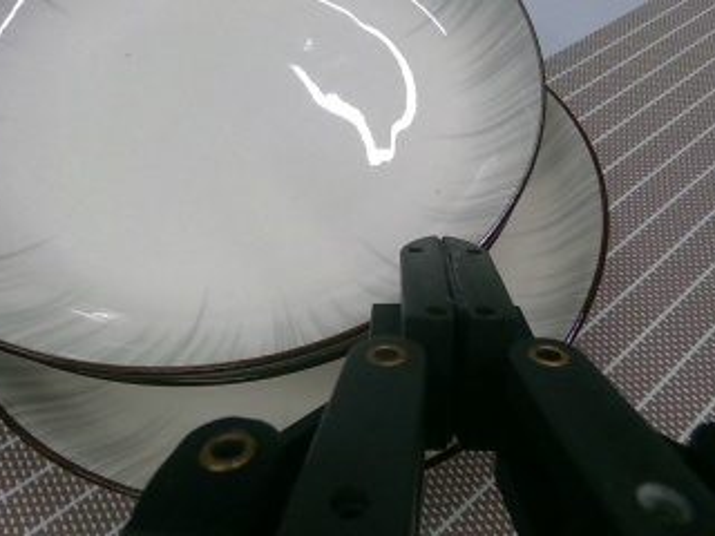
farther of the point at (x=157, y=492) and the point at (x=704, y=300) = the point at (x=704, y=300)
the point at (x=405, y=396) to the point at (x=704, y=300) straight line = 5.3 inches
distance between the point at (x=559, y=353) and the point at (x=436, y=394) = 0.8 inches
